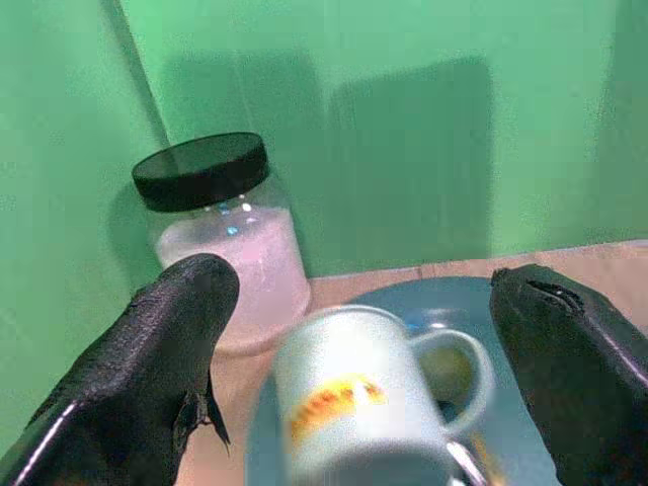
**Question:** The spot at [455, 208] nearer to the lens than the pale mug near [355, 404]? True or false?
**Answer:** False.

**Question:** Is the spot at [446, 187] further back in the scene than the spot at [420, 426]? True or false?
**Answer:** True.

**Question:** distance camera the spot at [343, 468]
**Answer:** About 15.8 cm.

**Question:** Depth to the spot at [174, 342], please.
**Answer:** About 7.1 cm.

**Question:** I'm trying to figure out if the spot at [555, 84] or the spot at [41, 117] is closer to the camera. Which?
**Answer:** The spot at [41, 117].

